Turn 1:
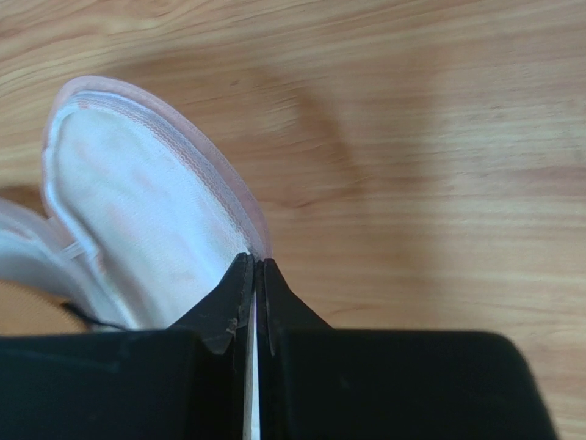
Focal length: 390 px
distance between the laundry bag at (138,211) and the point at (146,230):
11 mm
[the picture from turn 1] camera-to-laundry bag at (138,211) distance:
191 mm
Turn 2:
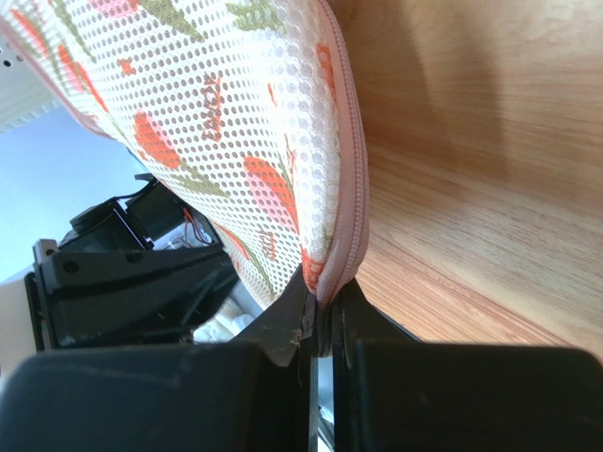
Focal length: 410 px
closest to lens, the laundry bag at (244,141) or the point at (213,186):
The laundry bag at (244,141)
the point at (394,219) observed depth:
159 mm
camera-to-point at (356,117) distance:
107 mm
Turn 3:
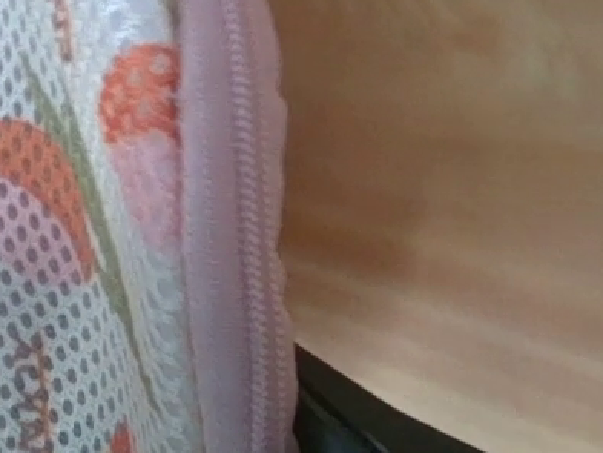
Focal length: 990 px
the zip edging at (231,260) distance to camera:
114 mm
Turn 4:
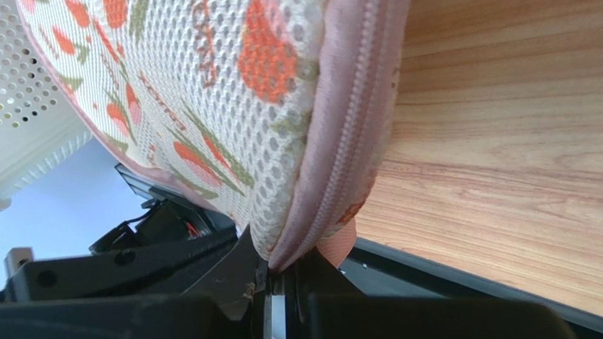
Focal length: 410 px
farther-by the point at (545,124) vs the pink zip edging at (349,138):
49 mm
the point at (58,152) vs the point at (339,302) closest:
The point at (339,302)
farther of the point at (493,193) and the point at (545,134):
The point at (493,193)
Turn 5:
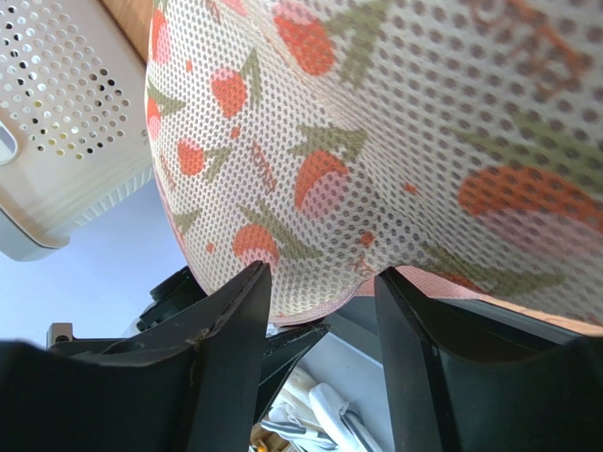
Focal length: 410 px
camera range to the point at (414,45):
82 mm
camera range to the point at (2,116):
340 mm
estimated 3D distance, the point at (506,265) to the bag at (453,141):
37 mm
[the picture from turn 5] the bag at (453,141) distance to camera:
90 mm
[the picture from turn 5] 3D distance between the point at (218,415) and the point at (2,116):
368 mm
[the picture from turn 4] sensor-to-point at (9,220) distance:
720 mm
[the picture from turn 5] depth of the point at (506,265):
102 mm
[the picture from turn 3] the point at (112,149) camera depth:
114 mm
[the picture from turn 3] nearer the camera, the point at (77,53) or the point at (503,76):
The point at (77,53)
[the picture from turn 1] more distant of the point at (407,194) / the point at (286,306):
The point at (407,194)
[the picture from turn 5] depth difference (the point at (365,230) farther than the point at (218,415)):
51 mm
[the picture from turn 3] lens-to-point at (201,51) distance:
112 mm
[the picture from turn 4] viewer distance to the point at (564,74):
112 mm
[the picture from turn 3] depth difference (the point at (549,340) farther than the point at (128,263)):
64 mm
